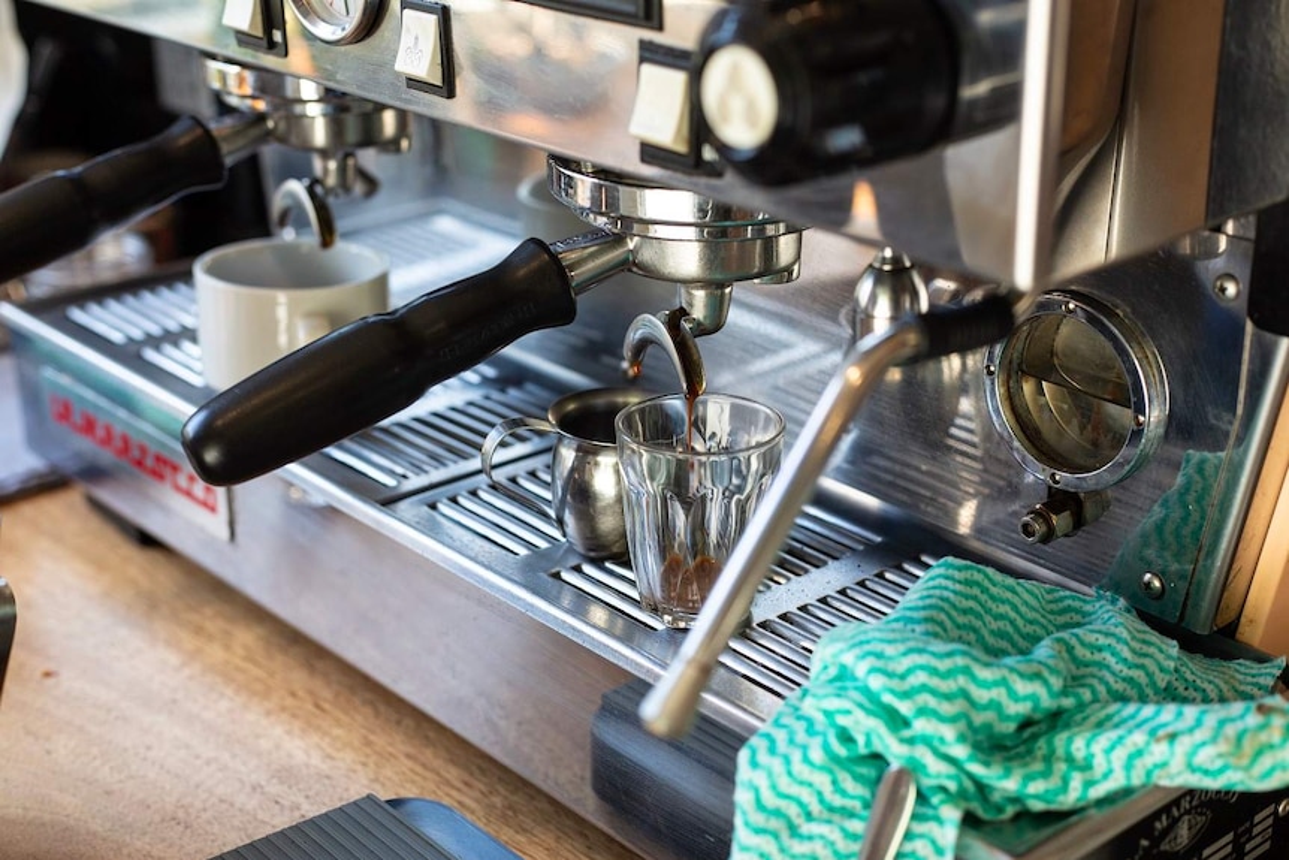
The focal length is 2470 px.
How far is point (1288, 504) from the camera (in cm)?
83.0
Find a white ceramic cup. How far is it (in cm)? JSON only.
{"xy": [280, 299], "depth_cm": 104.5}
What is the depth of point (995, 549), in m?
0.91
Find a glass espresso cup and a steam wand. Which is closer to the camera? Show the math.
Glass espresso cup: pixel (691, 492), depth ≈ 86.8 cm
Steam wand: pixel (800, 486), depth ≈ 73.1 cm
Compare the depths: 73.1 < 86.8
Closer to the camera: steam wand
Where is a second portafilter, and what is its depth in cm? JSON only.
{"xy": [488, 316], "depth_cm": 82.1}
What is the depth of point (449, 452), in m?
1.04
